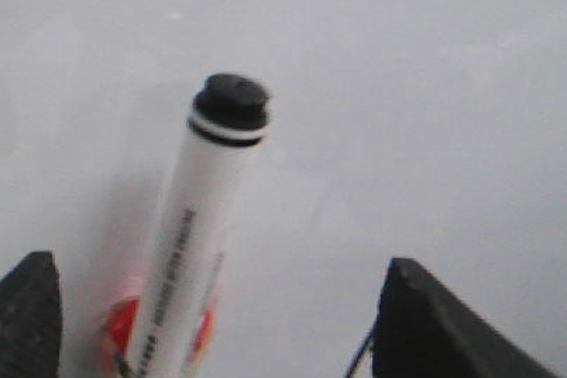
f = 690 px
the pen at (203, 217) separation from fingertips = 1.8 centimetres
